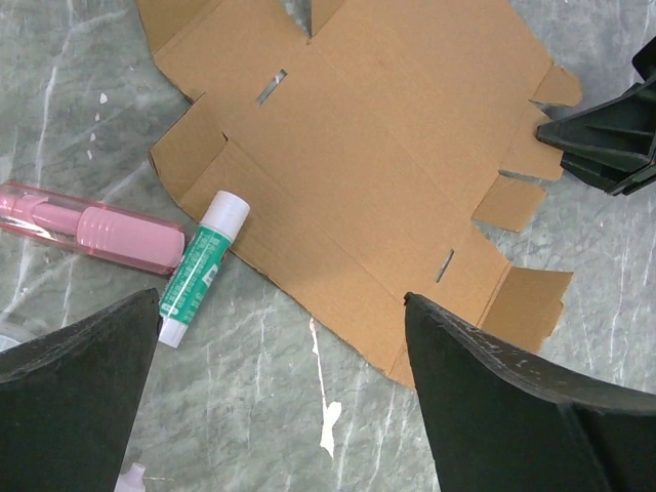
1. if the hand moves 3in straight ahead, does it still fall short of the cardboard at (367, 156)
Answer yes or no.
Yes
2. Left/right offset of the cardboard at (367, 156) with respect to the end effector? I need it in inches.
2in to the right
